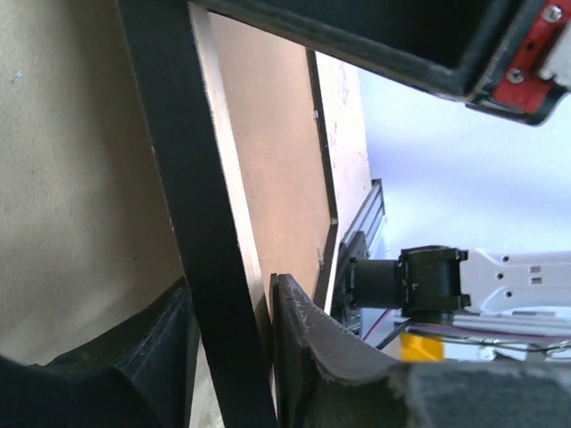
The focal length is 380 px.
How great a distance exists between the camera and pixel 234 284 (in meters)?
0.118

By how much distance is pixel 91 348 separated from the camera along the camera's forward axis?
76 millimetres

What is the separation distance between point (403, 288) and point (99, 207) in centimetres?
37.9

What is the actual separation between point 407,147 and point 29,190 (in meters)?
0.657

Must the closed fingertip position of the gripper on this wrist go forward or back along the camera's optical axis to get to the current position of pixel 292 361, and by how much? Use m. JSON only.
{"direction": "back", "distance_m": 0.047}

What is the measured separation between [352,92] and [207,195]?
0.557m

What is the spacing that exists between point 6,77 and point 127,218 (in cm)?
7.8

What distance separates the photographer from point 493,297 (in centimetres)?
39.8

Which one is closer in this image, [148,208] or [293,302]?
[293,302]

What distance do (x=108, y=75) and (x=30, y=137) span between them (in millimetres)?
54

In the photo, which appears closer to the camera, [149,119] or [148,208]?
[149,119]

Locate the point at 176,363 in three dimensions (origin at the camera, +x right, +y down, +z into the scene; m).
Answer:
(-0.029, 0.039, 0.098)

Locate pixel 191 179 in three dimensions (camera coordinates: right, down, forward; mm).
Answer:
(-27, -10, 109)

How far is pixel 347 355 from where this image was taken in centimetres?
7.3

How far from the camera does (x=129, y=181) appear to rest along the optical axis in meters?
0.189

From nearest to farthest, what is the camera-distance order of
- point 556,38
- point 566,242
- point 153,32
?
point 556,38
point 153,32
point 566,242

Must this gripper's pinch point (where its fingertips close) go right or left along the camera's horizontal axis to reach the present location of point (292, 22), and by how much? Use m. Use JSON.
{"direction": "right", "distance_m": 0.020}

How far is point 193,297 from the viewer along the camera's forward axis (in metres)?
0.118

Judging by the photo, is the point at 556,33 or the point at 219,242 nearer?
the point at 556,33

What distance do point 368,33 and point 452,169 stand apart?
0.668m

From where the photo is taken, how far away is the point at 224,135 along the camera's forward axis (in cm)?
11.1

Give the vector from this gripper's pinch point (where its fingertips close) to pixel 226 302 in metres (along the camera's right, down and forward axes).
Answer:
(0.000, 0.002, -0.027)

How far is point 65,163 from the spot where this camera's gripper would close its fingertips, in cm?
8.9

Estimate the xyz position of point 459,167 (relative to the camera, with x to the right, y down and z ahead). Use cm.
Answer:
(30.0, -8.1, 68.7)

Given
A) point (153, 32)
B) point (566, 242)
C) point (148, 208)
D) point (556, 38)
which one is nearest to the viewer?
point (556, 38)

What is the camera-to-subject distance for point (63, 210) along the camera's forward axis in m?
0.154

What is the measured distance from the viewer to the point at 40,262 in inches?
5.67
